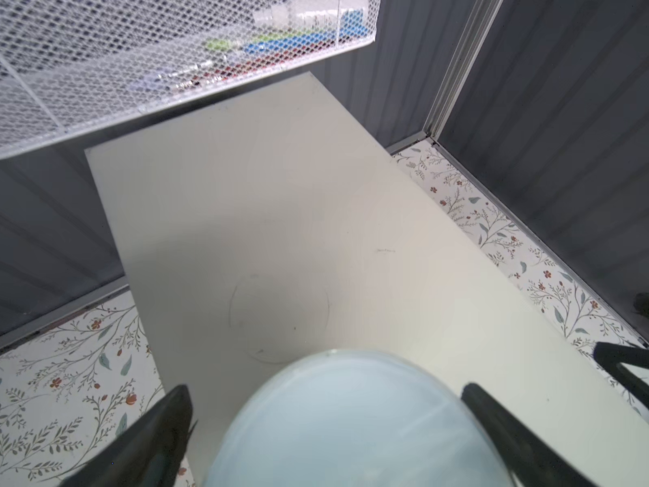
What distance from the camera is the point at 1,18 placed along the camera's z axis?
16.4 centimetres

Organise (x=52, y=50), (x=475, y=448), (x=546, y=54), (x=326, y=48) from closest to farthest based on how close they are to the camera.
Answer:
(x=475, y=448)
(x=52, y=50)
(x=326, y=48)
(x=546, y=54)

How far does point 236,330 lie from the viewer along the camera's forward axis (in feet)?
0.525

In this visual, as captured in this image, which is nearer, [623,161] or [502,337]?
[502,337]

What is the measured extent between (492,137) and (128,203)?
30.13 inches

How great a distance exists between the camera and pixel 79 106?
8.38 inches

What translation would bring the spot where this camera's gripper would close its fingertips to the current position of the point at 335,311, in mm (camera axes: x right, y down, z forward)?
(7, -12, 74)

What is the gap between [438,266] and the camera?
18.6cm

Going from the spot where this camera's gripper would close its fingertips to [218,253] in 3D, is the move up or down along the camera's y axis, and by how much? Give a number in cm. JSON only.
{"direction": "up", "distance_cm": 4.5}

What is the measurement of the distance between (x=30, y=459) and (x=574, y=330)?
93.9 cm

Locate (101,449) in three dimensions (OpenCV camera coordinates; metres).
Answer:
(-0.335, 0.289, 0.409)

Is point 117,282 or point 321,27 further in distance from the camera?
point 117,282

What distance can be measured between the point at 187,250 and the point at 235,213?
0.128ft

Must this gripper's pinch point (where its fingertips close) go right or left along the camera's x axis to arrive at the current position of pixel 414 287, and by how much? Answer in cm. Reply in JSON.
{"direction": "right", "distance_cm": 5.9}

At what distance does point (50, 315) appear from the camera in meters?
0.502

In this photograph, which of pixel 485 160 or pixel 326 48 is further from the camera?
pixel 485 160

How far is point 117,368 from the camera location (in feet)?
1.509

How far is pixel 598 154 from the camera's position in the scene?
0.510 metres

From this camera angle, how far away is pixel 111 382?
45.0 centimetres

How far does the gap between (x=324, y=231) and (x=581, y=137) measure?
0.620 metres

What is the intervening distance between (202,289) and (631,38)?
68.6 centimetres

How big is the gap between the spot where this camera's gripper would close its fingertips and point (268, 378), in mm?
65

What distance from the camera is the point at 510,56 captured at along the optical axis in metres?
0.568

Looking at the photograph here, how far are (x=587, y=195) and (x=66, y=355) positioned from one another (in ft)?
3.325

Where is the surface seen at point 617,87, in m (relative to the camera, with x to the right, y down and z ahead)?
(0.490, -0.243, 0.453)

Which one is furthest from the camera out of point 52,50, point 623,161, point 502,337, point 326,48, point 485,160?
point 485,160

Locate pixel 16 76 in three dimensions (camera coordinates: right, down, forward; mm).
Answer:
(-205, -104, 183)
